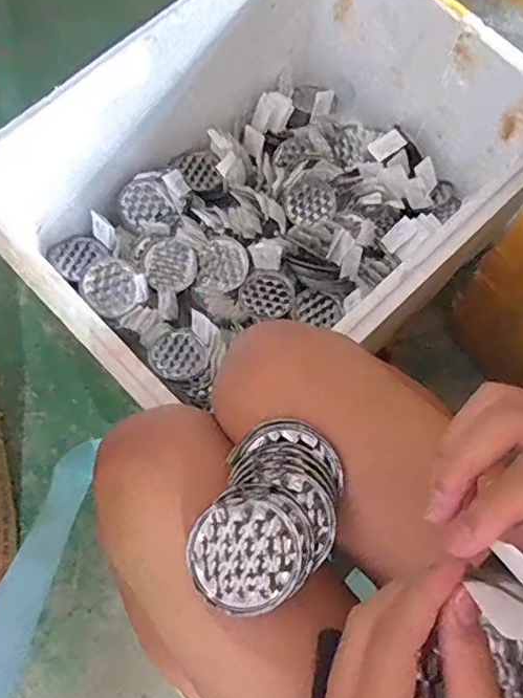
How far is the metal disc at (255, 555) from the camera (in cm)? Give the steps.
Edges: (186, 553), (309, 553)
Real size ≈ 8.5 cm
Size in the image = 309 - 186 = 123 px
Focal length ≈ 590 px
Distance = focal length × real size / size in the image = 590 × 8.5 / 123 = 40.8 cm
